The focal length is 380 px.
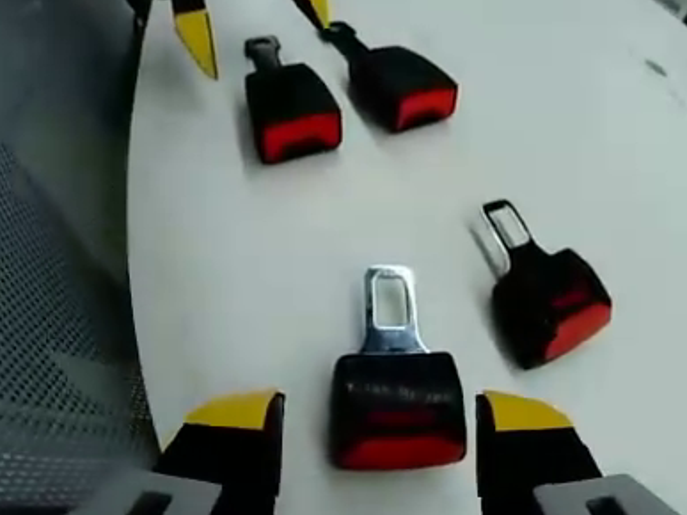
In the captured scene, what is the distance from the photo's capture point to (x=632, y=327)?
0.567ft

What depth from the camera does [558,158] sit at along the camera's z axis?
235 mm

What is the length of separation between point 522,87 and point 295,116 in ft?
0.686

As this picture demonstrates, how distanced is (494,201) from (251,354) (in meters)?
0.152

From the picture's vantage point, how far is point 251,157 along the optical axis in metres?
0.223

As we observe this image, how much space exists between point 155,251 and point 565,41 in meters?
0.469

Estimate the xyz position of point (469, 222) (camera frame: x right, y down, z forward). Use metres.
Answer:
(0.071, -0.019, 0.205)

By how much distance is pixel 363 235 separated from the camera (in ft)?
0.651

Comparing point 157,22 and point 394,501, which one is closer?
point 394,501

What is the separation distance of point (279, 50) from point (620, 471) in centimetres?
38.4

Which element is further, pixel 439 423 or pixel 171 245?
pixel 171 245

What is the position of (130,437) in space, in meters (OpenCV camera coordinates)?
(-0.102, 0.089, 0.145)

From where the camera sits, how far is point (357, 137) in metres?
0.234

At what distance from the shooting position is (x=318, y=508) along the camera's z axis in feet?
0.438

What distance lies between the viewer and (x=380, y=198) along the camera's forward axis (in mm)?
211

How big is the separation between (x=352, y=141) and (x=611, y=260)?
0.185m

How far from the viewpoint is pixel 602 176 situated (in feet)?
0.752

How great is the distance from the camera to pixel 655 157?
247 mm

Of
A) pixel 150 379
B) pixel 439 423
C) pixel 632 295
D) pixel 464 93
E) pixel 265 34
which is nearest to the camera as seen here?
pixel 439 423

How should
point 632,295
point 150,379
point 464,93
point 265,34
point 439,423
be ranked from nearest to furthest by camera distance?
point 439,423, point 150,379, point 632,295, point 464,93, point 265,34

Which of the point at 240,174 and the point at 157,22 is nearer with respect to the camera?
the point at 240,174

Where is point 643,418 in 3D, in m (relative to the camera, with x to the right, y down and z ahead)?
(0.163, 0.097, 0.146)

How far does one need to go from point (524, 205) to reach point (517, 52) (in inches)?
8.10
